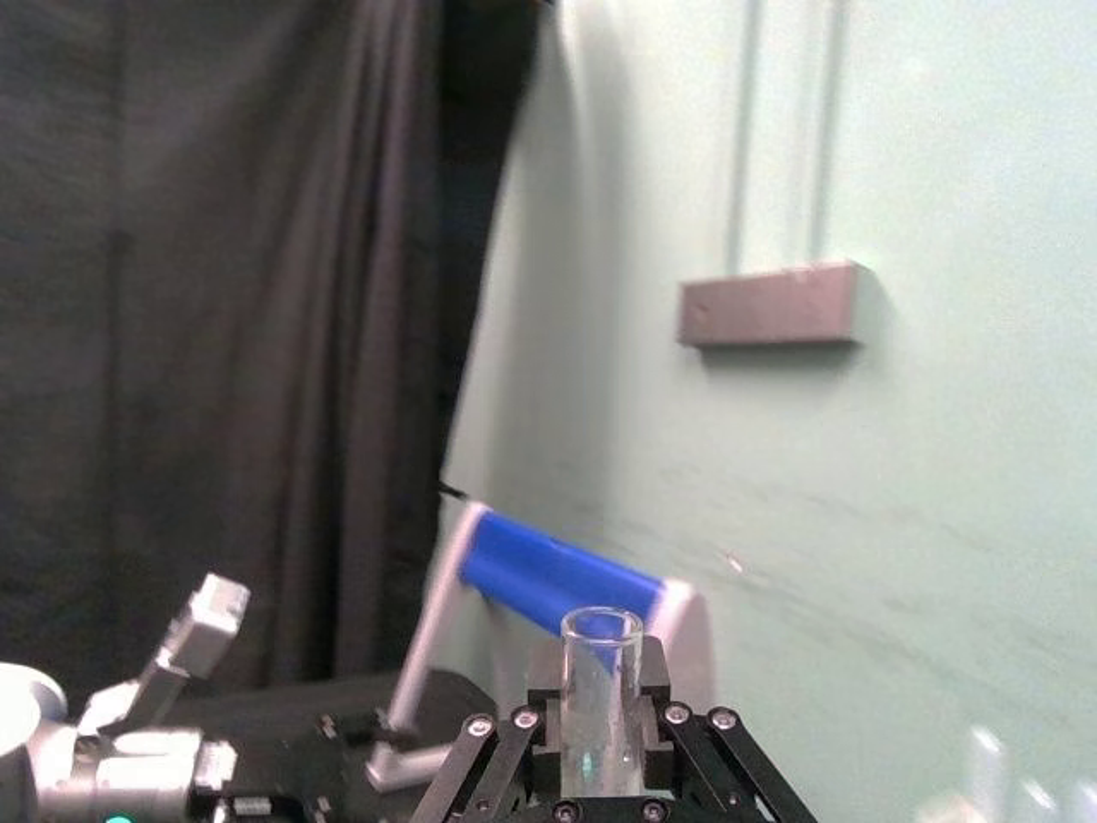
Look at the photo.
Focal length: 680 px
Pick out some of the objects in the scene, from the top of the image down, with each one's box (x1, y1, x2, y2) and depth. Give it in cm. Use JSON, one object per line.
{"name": "black curtain", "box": [0, 0, 537, 700], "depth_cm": 117.9}
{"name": "grey electrical box", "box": [679, 261, 867, 348], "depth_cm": 76.6}
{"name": "blue and white chair", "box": [367, 502, 713, 792], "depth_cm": 59.2}
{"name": "clear plastic tube", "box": [560, 607, 643, 797], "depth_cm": 13.1}

